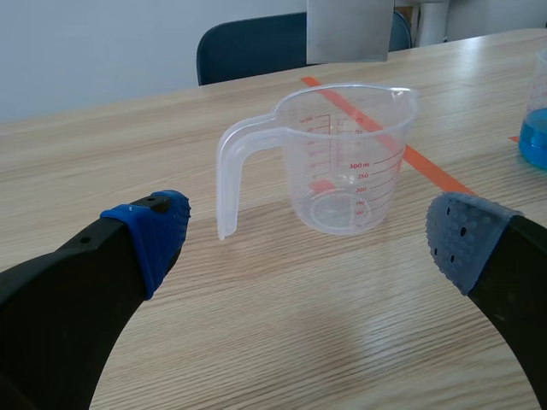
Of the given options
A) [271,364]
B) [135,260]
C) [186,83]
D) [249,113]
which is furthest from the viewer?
[186,83]

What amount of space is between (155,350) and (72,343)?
0.13 meters

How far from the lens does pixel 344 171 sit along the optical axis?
206mm

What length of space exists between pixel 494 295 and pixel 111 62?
37.81 inches

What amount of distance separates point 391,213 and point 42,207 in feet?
1.06

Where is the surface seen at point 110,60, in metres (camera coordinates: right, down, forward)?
(-0.411, -0.375, 0.826)

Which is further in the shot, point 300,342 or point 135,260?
point 300,342

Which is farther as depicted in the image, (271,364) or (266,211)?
(266,211)

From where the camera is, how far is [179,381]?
0.571ft

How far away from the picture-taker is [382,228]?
0.829 feet

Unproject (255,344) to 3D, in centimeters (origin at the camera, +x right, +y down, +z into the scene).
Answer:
(-1.1, 7.5, 18.7)

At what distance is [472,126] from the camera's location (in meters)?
0.37

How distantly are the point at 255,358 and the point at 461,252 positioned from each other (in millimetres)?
125

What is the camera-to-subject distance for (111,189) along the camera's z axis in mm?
339

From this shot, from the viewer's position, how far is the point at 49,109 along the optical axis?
2.702ft

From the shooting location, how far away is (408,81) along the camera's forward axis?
1.668 ft

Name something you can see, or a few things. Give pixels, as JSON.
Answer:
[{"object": "plate", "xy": [351, 30]}]

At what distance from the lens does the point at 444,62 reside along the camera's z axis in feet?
1.86
